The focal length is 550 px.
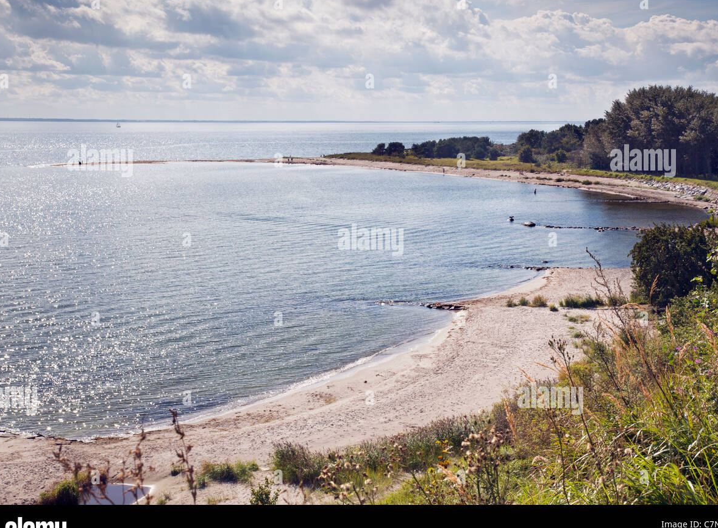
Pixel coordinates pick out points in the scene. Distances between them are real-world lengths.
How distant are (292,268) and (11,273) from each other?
63.2 ft

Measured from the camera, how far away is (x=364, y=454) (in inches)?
518

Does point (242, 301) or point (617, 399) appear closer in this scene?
point (617, 399)

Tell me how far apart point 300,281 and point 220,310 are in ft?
25.8

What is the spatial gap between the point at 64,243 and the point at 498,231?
41.6 meters

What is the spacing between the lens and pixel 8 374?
22.7 meters

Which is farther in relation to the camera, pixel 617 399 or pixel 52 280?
pixel 52 280

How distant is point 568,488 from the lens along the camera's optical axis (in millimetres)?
4740

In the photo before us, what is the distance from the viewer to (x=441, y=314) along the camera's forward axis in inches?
1252

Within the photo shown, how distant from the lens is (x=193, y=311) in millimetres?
30883

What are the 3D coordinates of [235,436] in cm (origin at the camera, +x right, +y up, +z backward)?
(-389, -546, -1748)

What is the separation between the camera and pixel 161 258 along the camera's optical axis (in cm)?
4422

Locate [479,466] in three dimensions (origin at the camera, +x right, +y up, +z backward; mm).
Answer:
(955, -1596, -4327)

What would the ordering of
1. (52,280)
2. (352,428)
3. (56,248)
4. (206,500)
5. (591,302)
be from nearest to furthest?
(206,500) → (352,428) → (591,302) → (52,280) → (56,248)

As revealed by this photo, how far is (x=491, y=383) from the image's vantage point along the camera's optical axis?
812 inches

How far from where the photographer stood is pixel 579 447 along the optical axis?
17.7 feet

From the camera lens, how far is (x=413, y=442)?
45.2 ft

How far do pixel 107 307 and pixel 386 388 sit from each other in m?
18.2

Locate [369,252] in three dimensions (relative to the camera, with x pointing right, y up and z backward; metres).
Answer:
(0.88, 1.00, -48.13)

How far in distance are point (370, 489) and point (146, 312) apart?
2735cm

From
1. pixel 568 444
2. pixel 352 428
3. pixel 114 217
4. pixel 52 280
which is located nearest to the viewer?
pixel 568 444

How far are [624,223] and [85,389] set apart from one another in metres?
54.2

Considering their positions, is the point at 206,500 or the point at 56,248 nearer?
the point at 206,500
